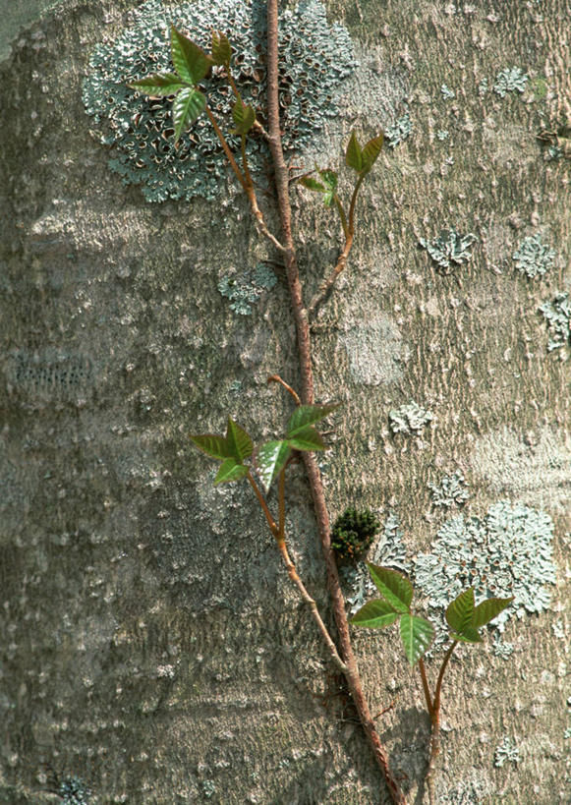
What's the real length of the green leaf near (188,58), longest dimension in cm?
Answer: Somewhere around 3.3 cm.
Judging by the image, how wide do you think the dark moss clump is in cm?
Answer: I'd estimate 3.1 cm.
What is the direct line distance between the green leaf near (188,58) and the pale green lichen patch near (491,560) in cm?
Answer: roughly 33.4 cm
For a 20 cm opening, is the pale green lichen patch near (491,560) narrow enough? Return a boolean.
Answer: True
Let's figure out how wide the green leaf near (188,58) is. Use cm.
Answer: About 1.7 cm across.
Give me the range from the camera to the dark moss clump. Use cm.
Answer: Looks like 53.7 cm.
